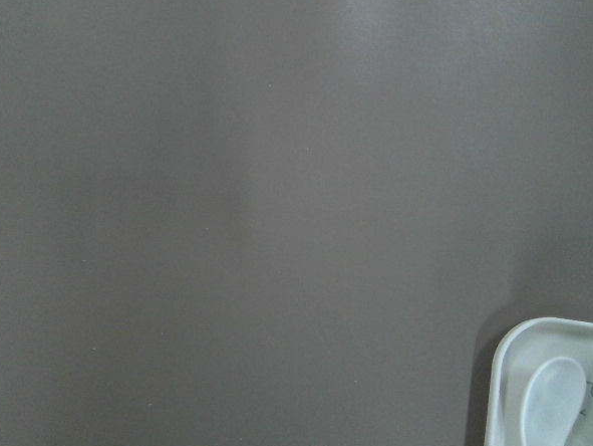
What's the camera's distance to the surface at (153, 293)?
About 28 centimetres
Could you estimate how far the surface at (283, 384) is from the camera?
About 28 centimetres
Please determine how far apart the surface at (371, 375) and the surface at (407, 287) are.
About 6 centimetres
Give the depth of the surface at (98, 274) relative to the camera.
About 27 centimetres
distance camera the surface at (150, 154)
About 28 centimetres
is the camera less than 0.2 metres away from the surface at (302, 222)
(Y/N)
N
